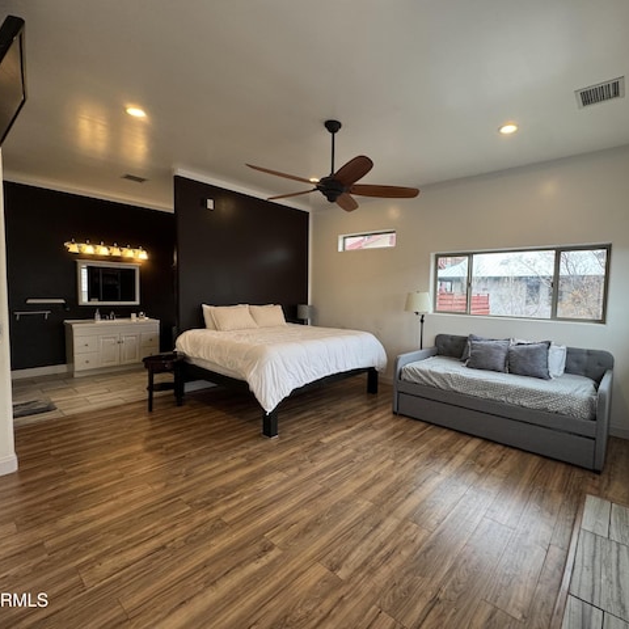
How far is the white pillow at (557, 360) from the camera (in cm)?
352.0
